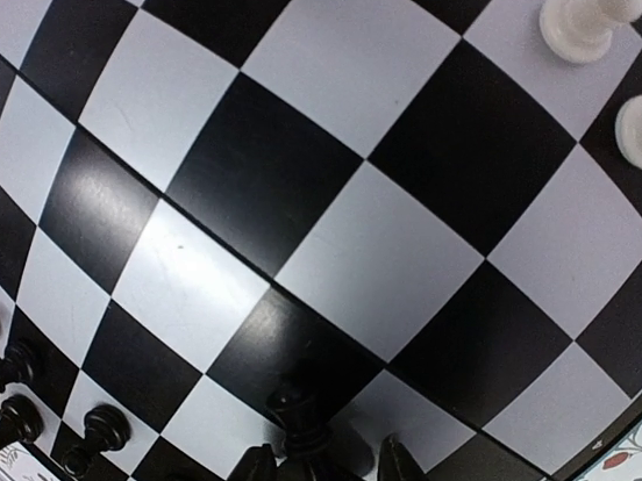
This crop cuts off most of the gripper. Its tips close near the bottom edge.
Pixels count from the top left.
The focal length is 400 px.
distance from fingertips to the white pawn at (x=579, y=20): 114 millimetres
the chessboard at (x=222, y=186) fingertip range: 72 millimetres
